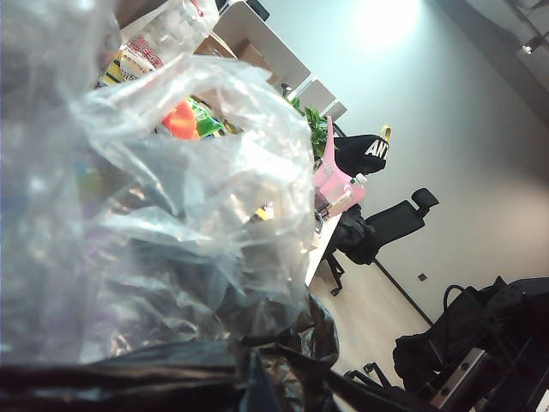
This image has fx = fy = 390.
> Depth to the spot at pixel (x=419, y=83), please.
Roughly 410.9 cm
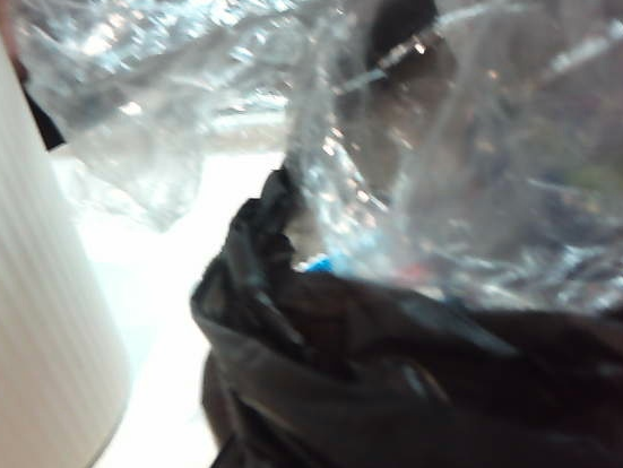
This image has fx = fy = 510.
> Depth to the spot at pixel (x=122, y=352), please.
Roughly 32.5 cm
